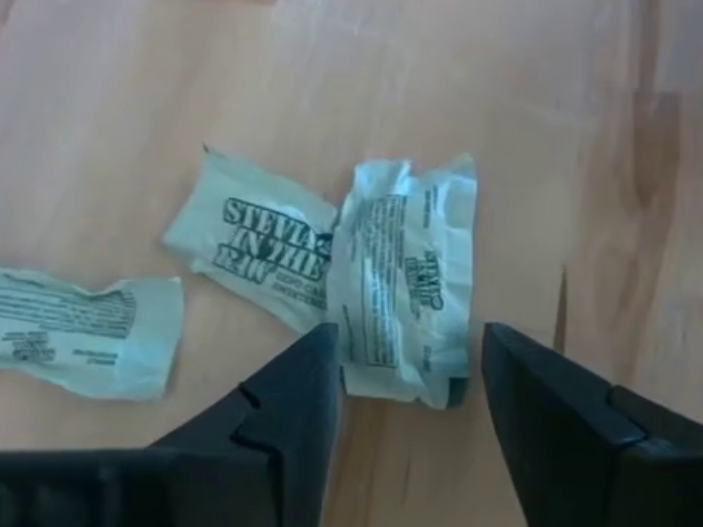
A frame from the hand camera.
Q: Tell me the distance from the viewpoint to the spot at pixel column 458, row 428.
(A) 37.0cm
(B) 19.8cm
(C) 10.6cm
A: (C) 10.6cm
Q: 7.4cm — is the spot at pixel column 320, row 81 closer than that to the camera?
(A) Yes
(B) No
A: (B) No
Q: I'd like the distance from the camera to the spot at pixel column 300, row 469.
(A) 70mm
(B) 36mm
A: (A) 70mm
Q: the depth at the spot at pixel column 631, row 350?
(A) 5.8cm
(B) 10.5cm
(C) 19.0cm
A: (B) 10.5cm
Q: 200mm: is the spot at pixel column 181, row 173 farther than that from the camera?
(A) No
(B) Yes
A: (A) No
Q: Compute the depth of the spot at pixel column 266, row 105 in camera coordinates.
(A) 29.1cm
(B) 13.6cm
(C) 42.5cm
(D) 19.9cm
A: (B) 13.6cm
